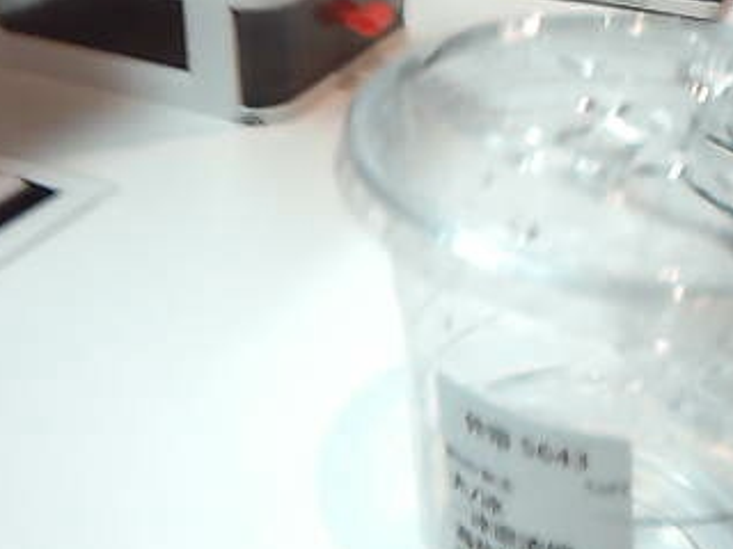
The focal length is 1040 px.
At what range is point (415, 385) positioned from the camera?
0.17m

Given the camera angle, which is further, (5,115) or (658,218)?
(5,115)

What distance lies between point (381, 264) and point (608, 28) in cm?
17.8

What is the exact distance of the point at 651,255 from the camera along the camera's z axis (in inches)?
4.72

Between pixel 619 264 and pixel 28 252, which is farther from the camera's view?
pixel 28 252

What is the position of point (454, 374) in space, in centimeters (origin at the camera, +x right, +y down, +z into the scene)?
(1.3, 1.4, 15.0)

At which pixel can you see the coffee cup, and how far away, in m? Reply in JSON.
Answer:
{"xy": [658, 353], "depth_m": 0.125}

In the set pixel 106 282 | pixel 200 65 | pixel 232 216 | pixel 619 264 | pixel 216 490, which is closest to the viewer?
pixel 619 264

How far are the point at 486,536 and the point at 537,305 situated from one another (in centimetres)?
5.5

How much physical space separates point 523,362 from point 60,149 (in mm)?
314

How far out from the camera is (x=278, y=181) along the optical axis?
392 millimetres

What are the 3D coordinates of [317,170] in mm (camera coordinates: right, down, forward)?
(-19, -40, 399)

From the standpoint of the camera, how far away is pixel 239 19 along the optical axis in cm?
41.0

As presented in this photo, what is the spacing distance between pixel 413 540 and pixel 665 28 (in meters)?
0.13

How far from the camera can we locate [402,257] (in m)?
0.14

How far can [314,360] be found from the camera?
30.3 centimetres

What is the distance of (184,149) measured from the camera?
0.41 m

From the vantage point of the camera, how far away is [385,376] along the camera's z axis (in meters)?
0.30
